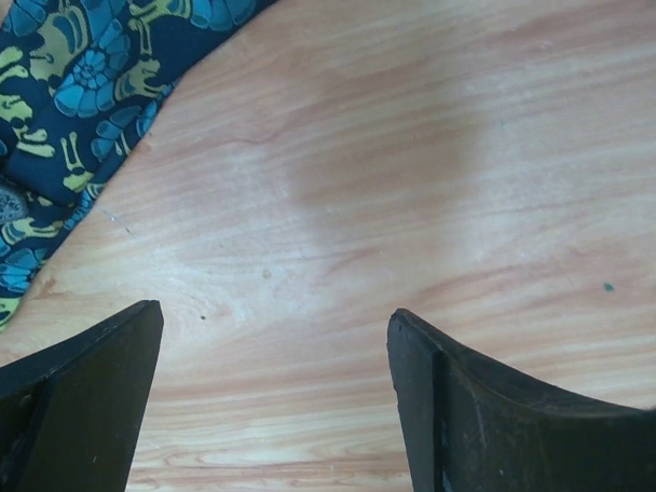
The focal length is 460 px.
Taken left-right from the claw, the blue-patterned fabric at (90, 59) is located 8 centimetres left.
